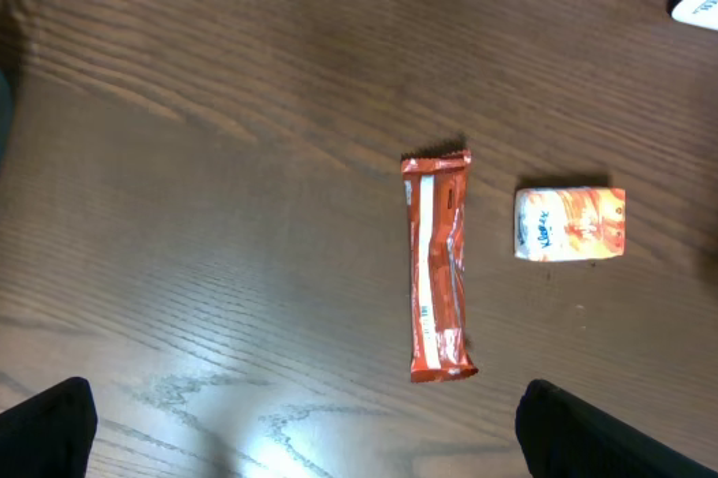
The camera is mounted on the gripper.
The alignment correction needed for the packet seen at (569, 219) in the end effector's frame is 7.8 inches right and 2.1 inches down.
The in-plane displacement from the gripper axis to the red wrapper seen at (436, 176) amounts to 4.0 inches right and 1.2 inches down.
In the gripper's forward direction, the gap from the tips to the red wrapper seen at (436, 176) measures 10.3 inches.
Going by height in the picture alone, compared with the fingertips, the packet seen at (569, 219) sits higher.
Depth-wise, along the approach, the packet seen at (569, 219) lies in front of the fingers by 9.2 inches.
